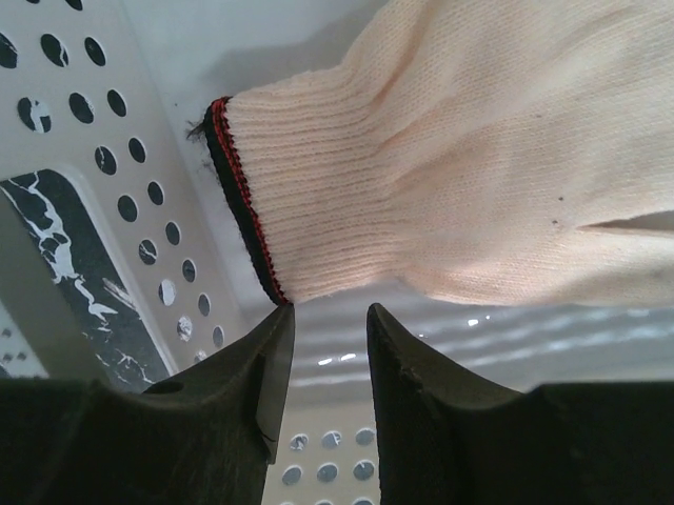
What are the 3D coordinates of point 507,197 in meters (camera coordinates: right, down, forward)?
(0.055, -0.019, 0.133)

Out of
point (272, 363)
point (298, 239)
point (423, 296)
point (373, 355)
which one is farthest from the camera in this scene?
point (423, 296)

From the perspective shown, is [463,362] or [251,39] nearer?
[251,39]

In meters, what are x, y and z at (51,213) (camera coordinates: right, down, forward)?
(-0.119, -0.018, 0.170)

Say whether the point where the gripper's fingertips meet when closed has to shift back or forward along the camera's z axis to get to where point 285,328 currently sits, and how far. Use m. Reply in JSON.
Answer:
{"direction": "back", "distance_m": 0.028}

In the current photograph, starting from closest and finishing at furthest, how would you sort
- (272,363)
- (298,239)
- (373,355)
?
(272,363), (373,355), (298,239)

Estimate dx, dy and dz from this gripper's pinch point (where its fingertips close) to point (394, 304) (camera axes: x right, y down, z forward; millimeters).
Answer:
(26, 0, 19)

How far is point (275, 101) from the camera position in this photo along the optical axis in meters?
0.12

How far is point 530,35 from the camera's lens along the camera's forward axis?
0.12 meters

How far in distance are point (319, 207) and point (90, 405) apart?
0.11 m

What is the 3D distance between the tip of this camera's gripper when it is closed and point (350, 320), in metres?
0.03

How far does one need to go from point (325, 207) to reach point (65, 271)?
128 millimetres

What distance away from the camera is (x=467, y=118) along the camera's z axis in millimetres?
126

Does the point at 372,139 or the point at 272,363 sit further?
the point at 372,139

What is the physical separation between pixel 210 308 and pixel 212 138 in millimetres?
65

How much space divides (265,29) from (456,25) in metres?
0.06

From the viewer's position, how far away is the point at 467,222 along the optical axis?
13.5 cm

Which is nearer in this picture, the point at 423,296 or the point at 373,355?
the point at 373,355

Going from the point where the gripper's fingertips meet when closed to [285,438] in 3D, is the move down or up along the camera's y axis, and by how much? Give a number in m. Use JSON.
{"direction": "down", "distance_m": 0.061}

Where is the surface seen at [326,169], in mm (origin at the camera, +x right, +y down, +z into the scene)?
(-3, -28, 131)

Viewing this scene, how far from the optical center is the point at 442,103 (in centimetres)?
12.4

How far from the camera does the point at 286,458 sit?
17.4cm

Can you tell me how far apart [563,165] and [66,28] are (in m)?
0.15

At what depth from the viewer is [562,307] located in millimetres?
162

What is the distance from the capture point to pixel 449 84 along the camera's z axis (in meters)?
0.12

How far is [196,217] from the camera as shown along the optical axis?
0.509 feet

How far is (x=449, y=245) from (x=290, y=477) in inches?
4.41
